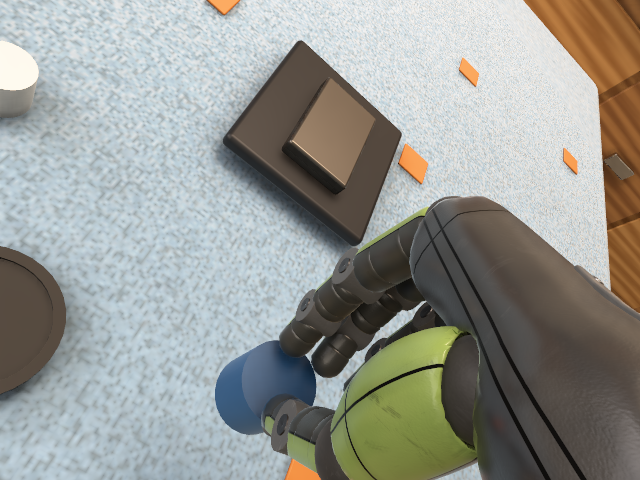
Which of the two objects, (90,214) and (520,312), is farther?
(90,214)

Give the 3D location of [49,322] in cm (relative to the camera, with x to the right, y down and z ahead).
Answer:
(-14.3, 4.4, 25.2)

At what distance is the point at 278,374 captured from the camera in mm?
194

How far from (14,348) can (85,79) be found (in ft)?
0.624

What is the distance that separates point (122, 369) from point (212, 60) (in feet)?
0.869

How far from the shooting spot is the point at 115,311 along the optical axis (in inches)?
11.24

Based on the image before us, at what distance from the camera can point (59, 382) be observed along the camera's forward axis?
0.838ft

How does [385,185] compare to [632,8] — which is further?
[632,8]

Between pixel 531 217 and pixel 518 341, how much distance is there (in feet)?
1.989

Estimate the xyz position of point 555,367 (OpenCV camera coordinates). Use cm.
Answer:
(3.8, 2.0, 7.6)

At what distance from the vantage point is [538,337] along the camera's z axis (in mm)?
82

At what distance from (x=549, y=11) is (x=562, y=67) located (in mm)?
703

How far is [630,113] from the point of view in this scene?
5.388 feet

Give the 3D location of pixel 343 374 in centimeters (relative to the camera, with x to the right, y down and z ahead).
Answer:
(1.8, 10.2, 36.4)

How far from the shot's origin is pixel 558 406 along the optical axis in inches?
2.85

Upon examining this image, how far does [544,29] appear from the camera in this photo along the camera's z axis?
0.976 meters

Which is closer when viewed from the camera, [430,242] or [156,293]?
[430,242]

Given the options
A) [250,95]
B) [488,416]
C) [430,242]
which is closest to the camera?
[488,416]

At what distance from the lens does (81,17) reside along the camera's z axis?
34.9cm

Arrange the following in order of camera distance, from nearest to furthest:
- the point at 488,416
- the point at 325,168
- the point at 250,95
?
1. the point at 488,416
2. the point at 325,168
3. the point at 250,95

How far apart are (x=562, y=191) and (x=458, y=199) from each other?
0.678m

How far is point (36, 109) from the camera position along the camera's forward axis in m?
0.304

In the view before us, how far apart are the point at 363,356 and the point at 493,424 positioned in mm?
309
